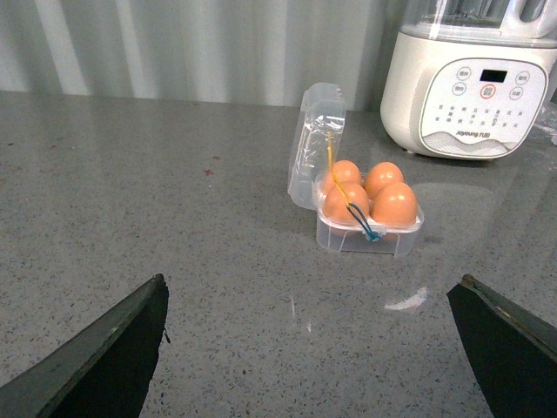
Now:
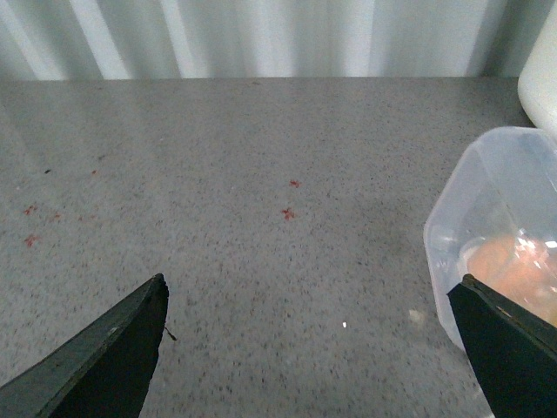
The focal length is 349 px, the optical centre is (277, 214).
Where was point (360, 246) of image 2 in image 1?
[257, 188]
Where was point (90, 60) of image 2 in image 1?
[54, 76]
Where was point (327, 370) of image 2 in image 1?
[222, 241]
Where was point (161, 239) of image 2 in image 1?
[109, 182]
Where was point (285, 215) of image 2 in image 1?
[206, 173]
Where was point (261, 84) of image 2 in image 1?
[200, 104]
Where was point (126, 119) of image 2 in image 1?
[83, 118]
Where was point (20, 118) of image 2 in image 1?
out of view
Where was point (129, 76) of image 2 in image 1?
[87, 92]
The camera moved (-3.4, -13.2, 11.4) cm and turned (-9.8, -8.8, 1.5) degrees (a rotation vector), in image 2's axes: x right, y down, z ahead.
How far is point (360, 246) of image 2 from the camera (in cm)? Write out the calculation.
In image 1: (257, 188)
Lens distortion: small
With the camera's turn undone = (257, 188) rotated by (9.8, 8.8, -1.5) degrees = (310, 126)
Parallax in y = 126 - 246 = -120 px
Pixels from centre = 126 - 214 = -88 px
Depth = (focal length * move down - pixels from centre * move ahead) / parallax = (349 * (-13.2) - (-88) * 11.4) / (-120) = (-4606.8 - (-1003.2)) / (-120) = -3603.6 / (-120) = 30.0 cm
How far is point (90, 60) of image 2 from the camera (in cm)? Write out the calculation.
In image 1: (54, 76)
Lens distortion: small
With the camera's turn undone = (54, 76) rotated by (9.8, 8.8, -1.5) degrees = (105, 22)
Parallax in y = 22 - 60 = -38 px
Pixels from centre = 22 - 214 = -192 px
Depth = (focal length * move down - pixels from centre * move ahead) / parallax = (349 * (-13.2) - (-192) * 11.4) / (-38) = (-4606.8 - (-2188.8)) / (-38) = -2418 / (-38) = 63.6 cm
